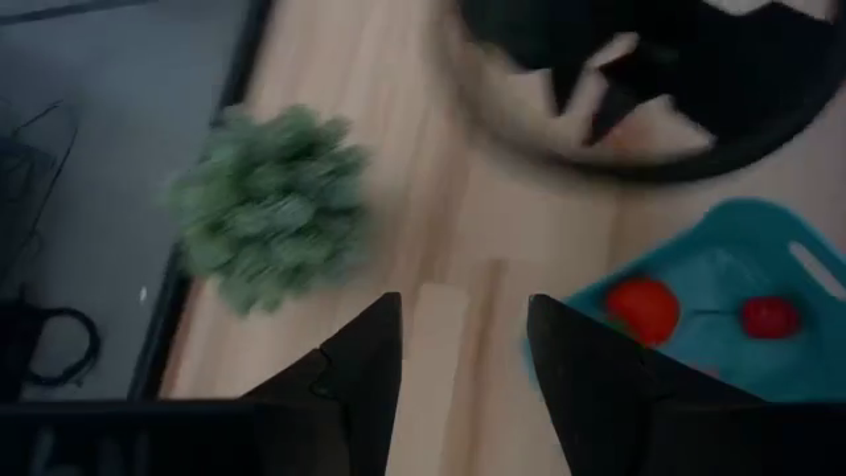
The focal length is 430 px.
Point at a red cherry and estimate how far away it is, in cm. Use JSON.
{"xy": [768, 312], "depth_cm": 23.7}
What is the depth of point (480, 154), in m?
0.345
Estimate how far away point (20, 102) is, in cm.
133.4
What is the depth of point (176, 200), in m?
0.269
